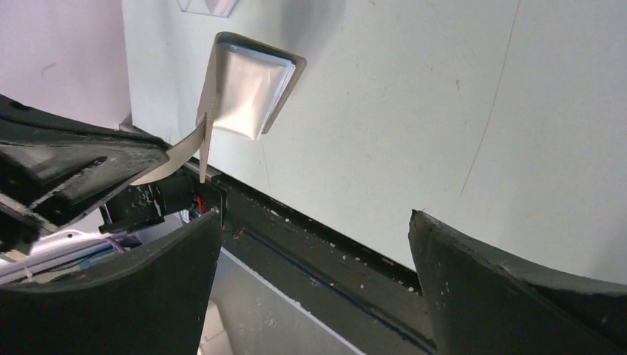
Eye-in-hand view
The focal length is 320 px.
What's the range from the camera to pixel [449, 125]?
Maybe 271 mm.
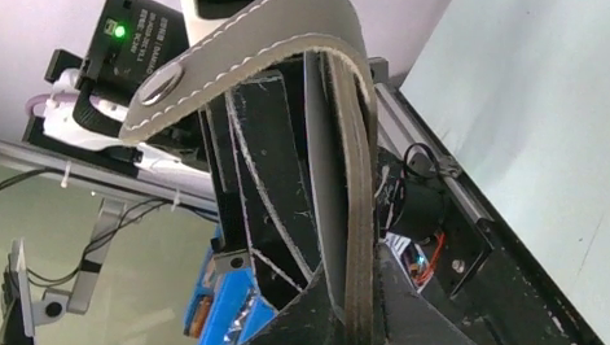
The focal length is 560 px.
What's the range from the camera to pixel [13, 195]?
Maybe 882 mm.
